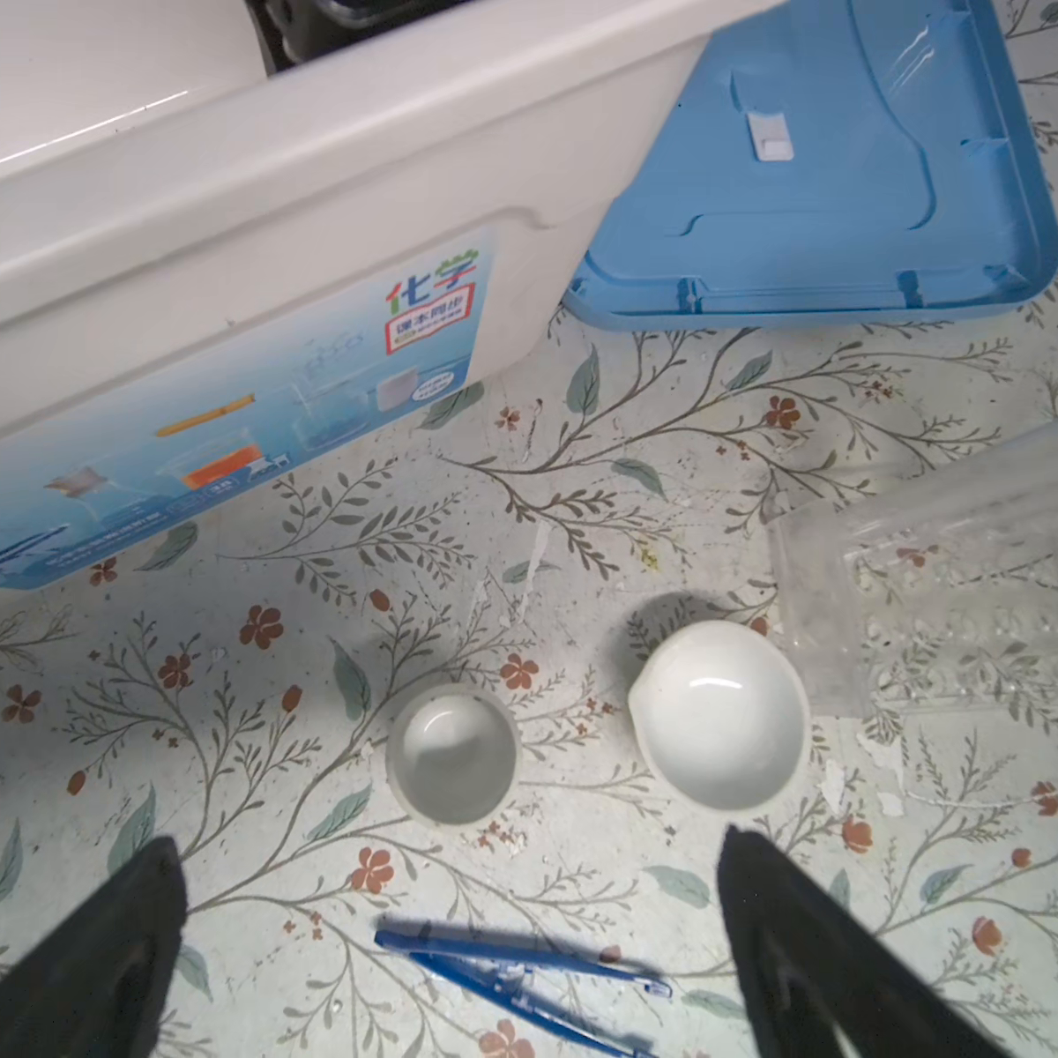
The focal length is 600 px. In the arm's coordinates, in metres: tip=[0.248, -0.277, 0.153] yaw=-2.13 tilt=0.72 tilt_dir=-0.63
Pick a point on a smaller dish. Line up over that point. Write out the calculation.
Smaller dish: pixel (455, 756)
Going straight down, the gripper lands at: (425, 768)
Error right in the picture ~ 0.011 m
Error up in the picture ~ 0.005 m
Picture right, in the arm's axes = (cos(yaw), sin(yaw)) = (cos(-2.13), sin(-2.13)) = (-0.531, -0.848)
Picture up, in the arm's axes = (-sin(yaw), cos(yaw)) = (0.848, -0.531)
Move = error right * picture right + error up * picture up = 0.011 * (-0.531, -0.848) + 0.005 * (0.848, -0.531) = (-0.002, -0.012) m
Target = tip + move = (0.248, -0.277) + (-0.002, -0.012) = (0.246, -0.289) m
Length of the move = sqrt((-0.002)**2 + (-0.012)**2) = 0.012 m
Lined up before moving (within 0.02 m)? 0.012 < 0.02, so yes
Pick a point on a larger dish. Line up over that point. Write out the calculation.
Larger dish: pixel (720, 716)
Going straight down, the gripper lands at: (425, 768)
Error right in the picture ~ 0.115 m
Error up in the picture ~ 0.016 m
Picture right, in the arm's axes = (cos(yaw), sin(yaw)) = (cos(-2.13), sin(-2.13)) = (-0.531, -0.848)
Picture up, in the arm's axes = (-sin(yaw), cos(yaw)) = (0.848, -0.531)
Move = error right * picture right + error up * picture up = 0.115 * (-0.531, -0.848) + 0.016 * (0.848, -0.531) = (-0.047, -0.106) m
Target = tip + move = (0.248, -0.277) + (-0.047, -0.106) = (0.201, -0.383) m
Length of the move = sqrt((-0.047)**2 + (-0.106)**2) = 0.116 m
Lined up before moving (within 0.02 m)? 0.116 >= 0.02, so no
